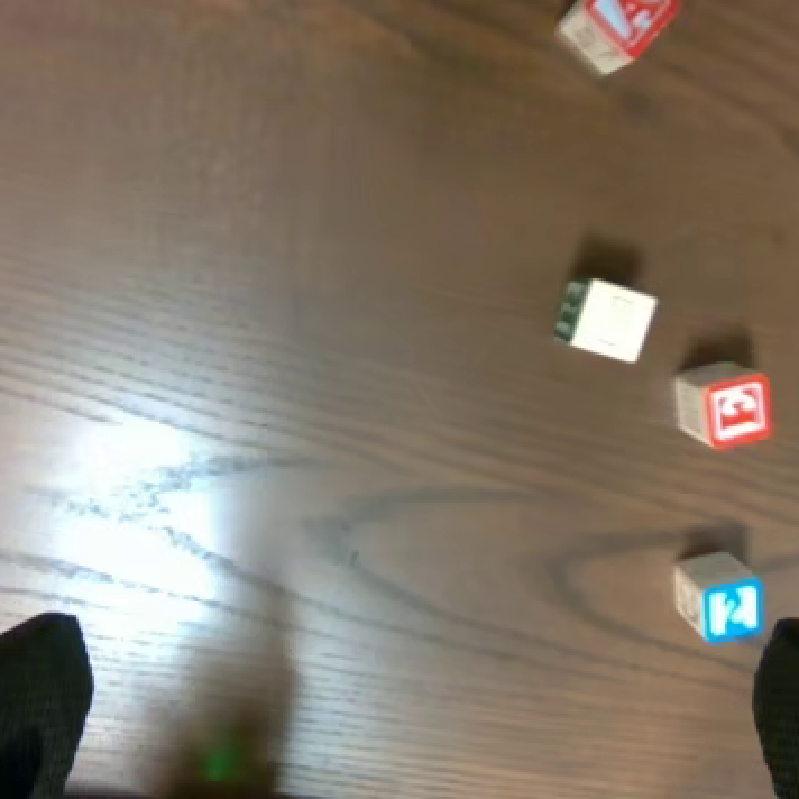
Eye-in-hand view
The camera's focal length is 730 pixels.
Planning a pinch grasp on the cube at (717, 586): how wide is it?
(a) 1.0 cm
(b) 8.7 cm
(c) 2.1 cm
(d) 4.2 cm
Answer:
d
